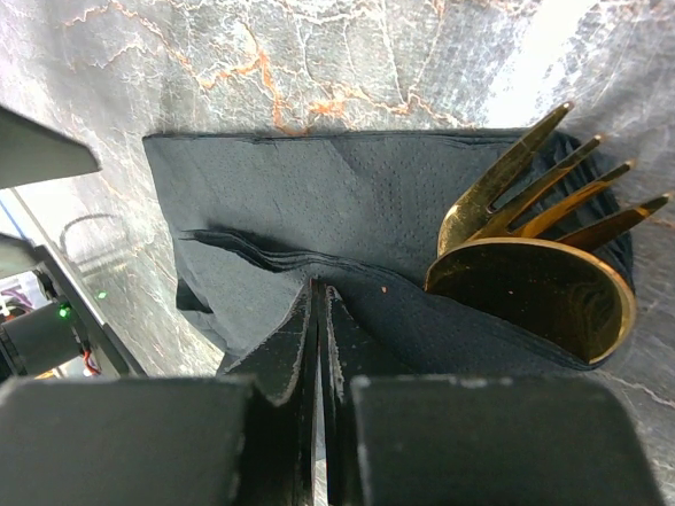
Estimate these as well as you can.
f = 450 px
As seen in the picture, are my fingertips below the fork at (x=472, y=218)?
Yes.
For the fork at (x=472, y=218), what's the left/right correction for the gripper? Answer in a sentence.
Measured sideways from the fingers, the position of the fork at (x=472, y=218) is 3.4 centimetres to the right.
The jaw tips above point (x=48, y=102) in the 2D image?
No.
